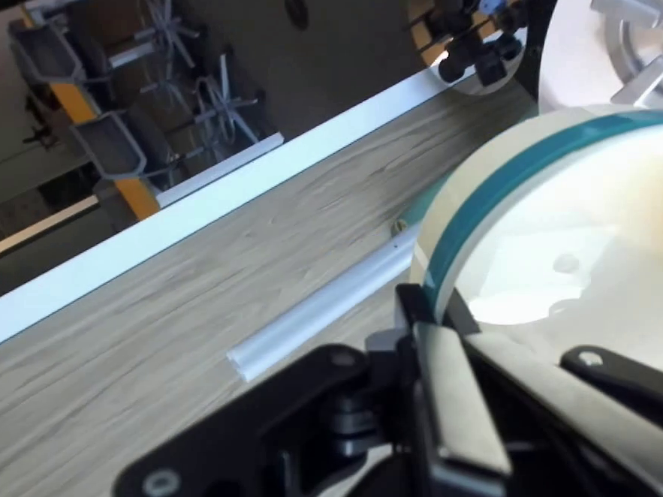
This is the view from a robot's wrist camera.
[request] how far past point (200, 460) is point (37, 365), depth-wise
(A) 251.3 cm
(B) 121.2 cm
(C) 521.4 cm
[reply] (B) 121.2 cm
[request] Measure the straight-line distance from point (645, 475) to point (209, 162).
(A) 412.9 cm
(B) 287.4 cm
[reply] (A) 412.9 cm
[request] how far is it point (283, 155) to point (200, 460)
(A) 113.7 cm
(B) 323.7 cm
(C) 228.4 cm
(D) 161.1 cm
[reply] (D) 161.1 cm
